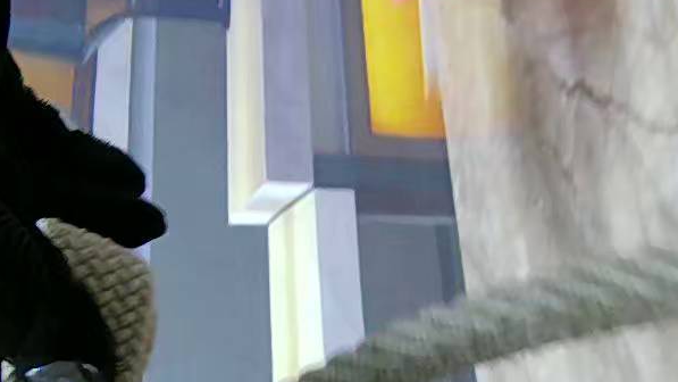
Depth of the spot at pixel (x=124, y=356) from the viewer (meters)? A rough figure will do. It's about 0.15 m away.
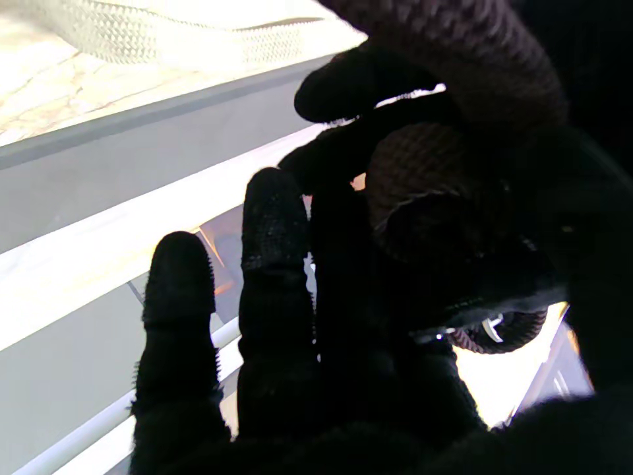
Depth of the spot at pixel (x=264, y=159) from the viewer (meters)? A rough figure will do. It's about 0.45 m away.
